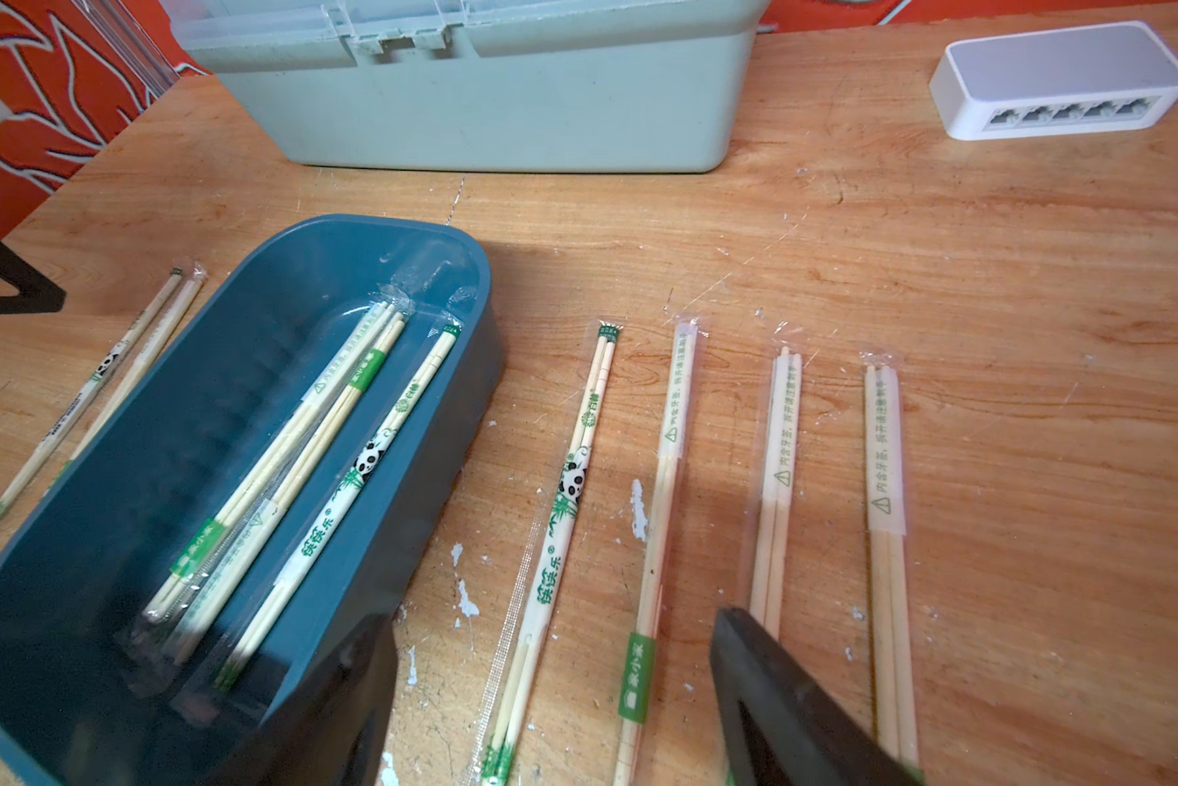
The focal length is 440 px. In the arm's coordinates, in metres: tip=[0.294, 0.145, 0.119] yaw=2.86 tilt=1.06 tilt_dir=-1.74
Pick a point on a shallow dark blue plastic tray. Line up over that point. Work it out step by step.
Shallow dark blue plastic tray: at (49, 702)
Where the gripper would land: (605, 664)
Error right in the picture: about -0.215 m
Error up in the picture: about -0.014 m
Picture right, in the arm's axes = (cos(yaw), sin(yaw)) = (cos(2.86), sin(2.86)) = (-0.961, 0.278)
Picture up, in the arm's axes = (-sin(yaw), cos(yaw)) = (-0.278, -0.961)
Move = error right * picture right + error up * picture up = -0.215 * (-0.961, 0.278) + (-0.014) * (-0.278, -0.961) = (0.211, -0.046) m
Goal = tip + move = (0.294, 0.145) + (0.211, -0.046) = (0.505, 0.099) m
Distance to move = sqrt(0.211^2 + (-0.046)^2) = 0.216 m
Already lined up (within 0.02 m)? 0.216 >= 0.02, so no
